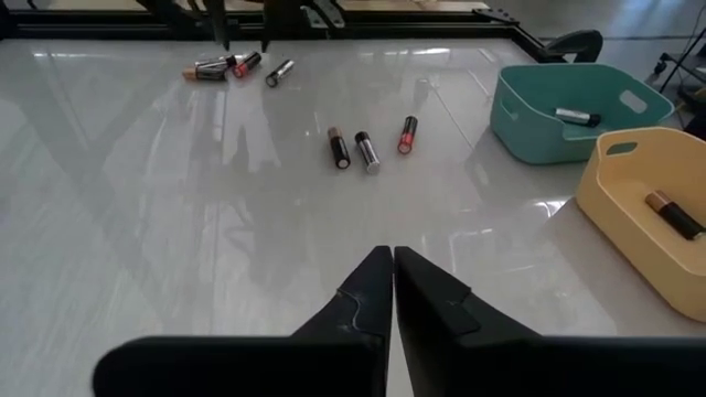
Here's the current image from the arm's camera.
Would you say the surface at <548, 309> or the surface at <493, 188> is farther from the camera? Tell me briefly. The surface at <493, 188> is farther.
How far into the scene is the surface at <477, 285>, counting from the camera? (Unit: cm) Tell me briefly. Estimated at 25.4 cm.
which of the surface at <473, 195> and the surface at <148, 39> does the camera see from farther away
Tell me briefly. My answer is the surface at <148, 39>.
